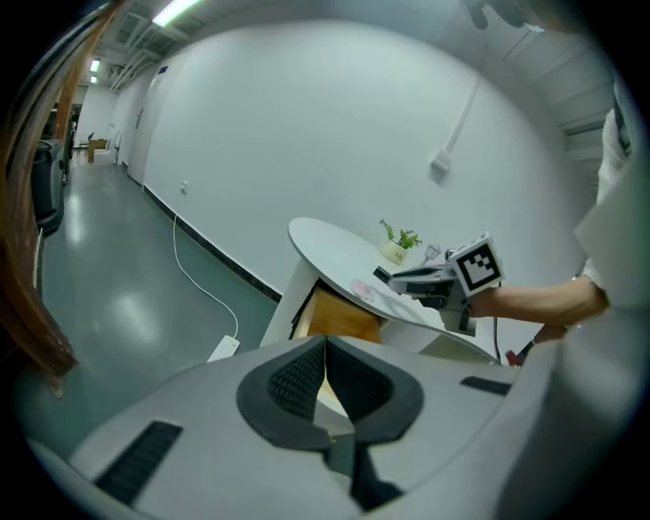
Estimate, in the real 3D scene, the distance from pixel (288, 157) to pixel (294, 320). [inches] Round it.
35 inches or so.
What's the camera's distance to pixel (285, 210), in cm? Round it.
It's about 91 centimetres away.
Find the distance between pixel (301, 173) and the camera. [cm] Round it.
Somewhere near 82 centimetres.
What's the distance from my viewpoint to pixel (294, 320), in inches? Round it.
Its depth is about 19 inches.
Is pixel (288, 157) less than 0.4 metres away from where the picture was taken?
No
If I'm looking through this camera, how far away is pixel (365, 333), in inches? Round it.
Approximately 18 inches.
